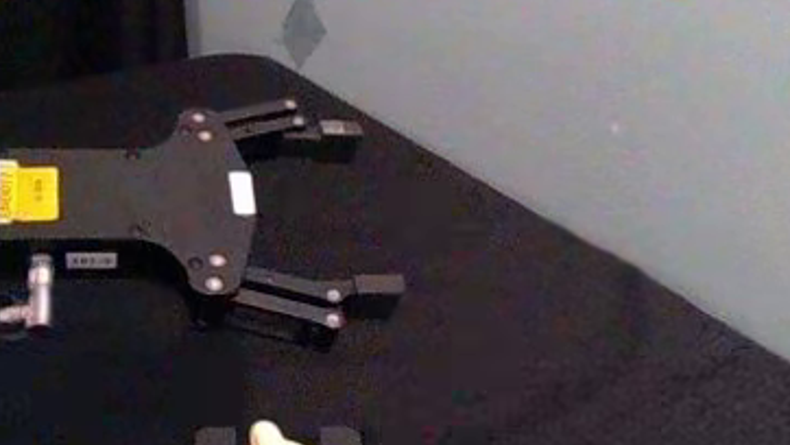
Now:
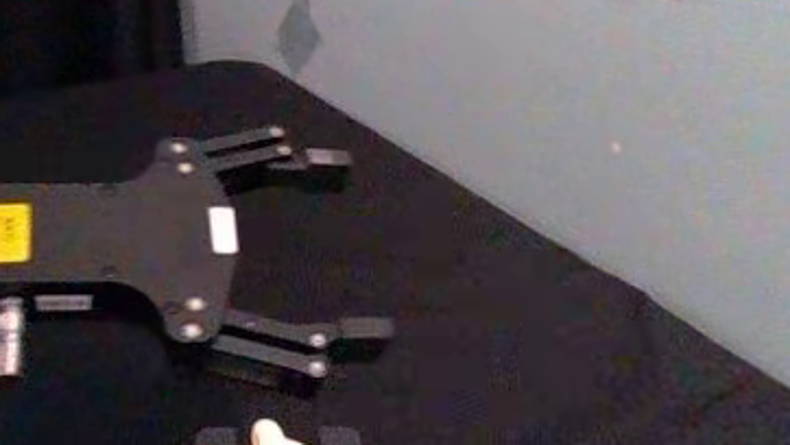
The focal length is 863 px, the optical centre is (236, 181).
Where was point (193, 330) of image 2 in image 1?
[216, 284]
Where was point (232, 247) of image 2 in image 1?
[251, 209]
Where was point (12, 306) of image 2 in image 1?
[42, 262]
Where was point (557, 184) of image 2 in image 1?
[557, 166]
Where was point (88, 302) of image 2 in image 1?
[114, 259]
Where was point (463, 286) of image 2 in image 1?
[467, 264]
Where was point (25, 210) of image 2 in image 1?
[53, 173]
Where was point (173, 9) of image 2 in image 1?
[179, 5]
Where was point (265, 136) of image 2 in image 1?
[280, 108]
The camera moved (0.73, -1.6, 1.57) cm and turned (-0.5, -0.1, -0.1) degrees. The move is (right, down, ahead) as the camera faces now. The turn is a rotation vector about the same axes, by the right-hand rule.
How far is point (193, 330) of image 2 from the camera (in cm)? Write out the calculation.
In image 1: (216, 284)
Lens distortion: small
Without the rotation = (216, 284) rotated by (0.5, 0.1, 0.1) degrees = (217, 276)
Parallax in y = 276 - 330 = -54 px
Pixels from centre = 276 - 181 = 95 px
Depth = (focal length · move down - pixels from centre · move ahead) / parallax = (863 · (-1.6) - 95 · 1.57) / (-54) = (-1380.8 - 149.15) / (-54) = -1529.95 / (-54) = 28.3 cm
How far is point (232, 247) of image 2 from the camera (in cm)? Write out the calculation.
In image 1: (251, 209)
Lens distortion: small
Without the rotation = (251, 209) rotated by (0.5, 0.1, 0.1) degrees = (252, 201)
Parallax in y = 201 - 247 = -46 px
Pixels from centre = 201 - 181 = 20 px
Depth = (focal length · move down - pixels from centre · move ahead) / parallax = (863 · (-1.6) - 20 · 1.57) / (-46) = (-1380.8 - 31.4) / (-46) = -1412.2 / (-46) = 30.7 cm
